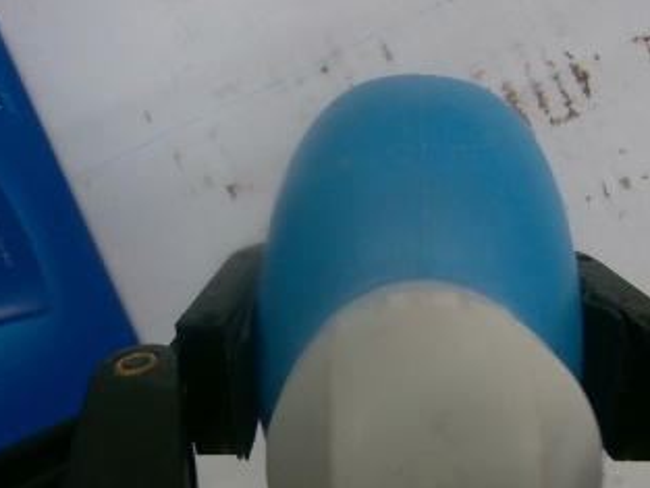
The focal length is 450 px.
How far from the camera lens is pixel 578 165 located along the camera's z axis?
0.694 feet

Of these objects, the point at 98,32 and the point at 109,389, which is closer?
the point at 109,389

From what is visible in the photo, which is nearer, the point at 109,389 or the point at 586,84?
the point at 109,389

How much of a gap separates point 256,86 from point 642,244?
0.684ft

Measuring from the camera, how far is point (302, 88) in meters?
0.23

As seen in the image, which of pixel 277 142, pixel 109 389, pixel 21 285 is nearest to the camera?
pixel 109 389

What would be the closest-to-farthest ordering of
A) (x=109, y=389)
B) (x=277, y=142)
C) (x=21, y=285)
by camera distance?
(x=109, y=389) < (x=21, y=285) < (x=277, y=142)

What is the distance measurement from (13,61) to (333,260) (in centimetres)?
25.5

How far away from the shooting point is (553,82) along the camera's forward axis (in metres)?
0.21

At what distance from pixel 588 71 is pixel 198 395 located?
0.23m

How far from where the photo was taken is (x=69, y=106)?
244 mm

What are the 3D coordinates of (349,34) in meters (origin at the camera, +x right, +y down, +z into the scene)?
(0.013, -0.103, 0.221)

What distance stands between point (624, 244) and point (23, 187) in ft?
0.94

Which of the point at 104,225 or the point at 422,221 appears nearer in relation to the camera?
the point at 422,221

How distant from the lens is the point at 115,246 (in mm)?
247

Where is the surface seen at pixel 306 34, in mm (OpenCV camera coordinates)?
(-9, -104, 224)

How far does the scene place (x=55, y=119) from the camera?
245 millimetres

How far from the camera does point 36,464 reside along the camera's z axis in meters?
0.07

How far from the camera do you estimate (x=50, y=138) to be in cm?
24.6

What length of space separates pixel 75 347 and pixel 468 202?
0.639ft

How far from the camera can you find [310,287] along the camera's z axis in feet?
0.24

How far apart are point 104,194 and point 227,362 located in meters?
0.20

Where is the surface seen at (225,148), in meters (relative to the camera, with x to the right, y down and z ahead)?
(-0.050, -0.049, 0.234)
